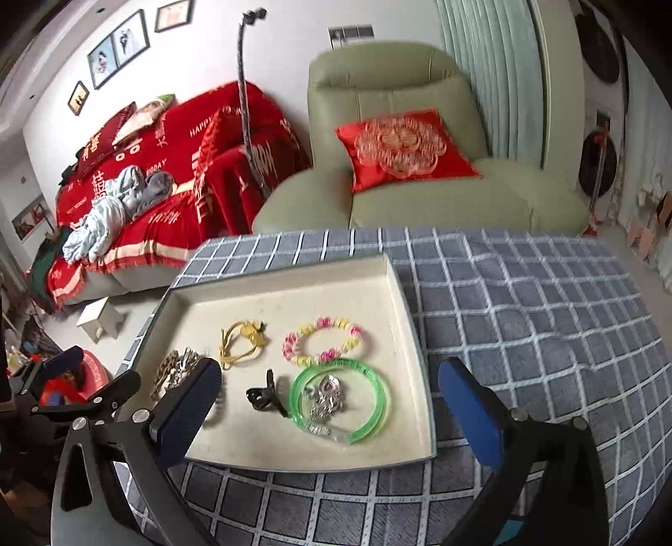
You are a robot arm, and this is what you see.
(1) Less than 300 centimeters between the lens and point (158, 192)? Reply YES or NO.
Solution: YES
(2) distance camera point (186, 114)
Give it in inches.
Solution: Roughly 42.6 inches from the viewpoint.
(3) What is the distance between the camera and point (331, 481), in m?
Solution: 0.150 meters from the camera.
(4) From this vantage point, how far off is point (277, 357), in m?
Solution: 0.239 meters, roughly.
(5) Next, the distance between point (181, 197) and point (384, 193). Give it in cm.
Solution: Best guess: 94.8 centimeters.
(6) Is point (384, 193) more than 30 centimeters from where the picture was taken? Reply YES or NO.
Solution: YES
